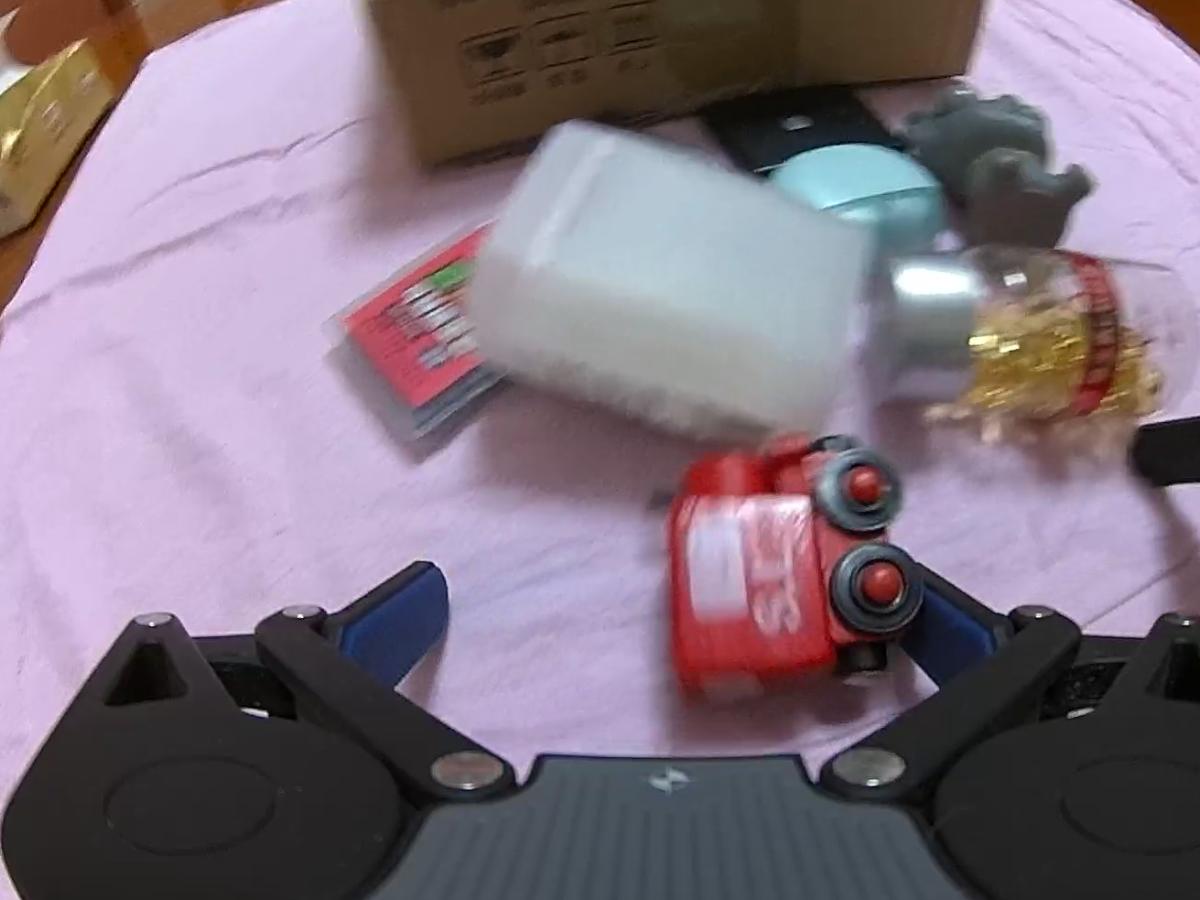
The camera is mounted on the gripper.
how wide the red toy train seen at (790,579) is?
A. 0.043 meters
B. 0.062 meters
A
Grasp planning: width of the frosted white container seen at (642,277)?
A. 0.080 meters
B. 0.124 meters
A
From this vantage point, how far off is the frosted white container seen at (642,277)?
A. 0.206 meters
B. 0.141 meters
B
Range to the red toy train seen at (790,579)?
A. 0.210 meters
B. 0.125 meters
B
